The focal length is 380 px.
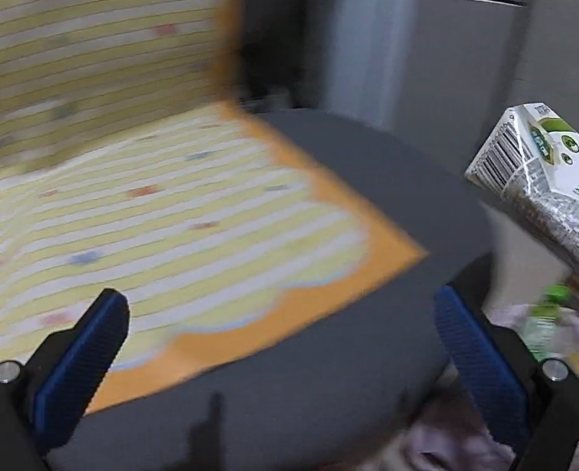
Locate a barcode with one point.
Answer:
(498, 156)

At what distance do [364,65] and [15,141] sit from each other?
0.588 meters

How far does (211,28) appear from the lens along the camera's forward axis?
389 mm

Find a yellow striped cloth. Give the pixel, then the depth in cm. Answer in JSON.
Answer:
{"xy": [35, 115], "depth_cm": 32.8}

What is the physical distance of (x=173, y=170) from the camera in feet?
1.204

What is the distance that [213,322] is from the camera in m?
0.237

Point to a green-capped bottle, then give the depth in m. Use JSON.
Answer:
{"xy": [552, 317], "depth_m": 0.428}

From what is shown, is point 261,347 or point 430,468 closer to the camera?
point 261,347

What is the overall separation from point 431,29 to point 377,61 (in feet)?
0.389

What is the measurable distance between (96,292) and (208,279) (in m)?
0.081

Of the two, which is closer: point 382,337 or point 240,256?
point 382,337

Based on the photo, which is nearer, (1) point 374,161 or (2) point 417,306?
(2) point 417,306

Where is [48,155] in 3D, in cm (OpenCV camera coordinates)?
(-27.5, -8.3, 36.4)

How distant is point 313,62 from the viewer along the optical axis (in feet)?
2.176

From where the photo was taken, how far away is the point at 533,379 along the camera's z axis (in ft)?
0.224

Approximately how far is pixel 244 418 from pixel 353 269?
0.135 meters

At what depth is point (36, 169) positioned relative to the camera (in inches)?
14.29

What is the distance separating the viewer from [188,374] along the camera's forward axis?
20.6cm

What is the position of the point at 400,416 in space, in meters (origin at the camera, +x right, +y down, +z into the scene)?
(0.071, 0.119, 0.220)

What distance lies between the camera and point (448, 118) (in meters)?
0.794
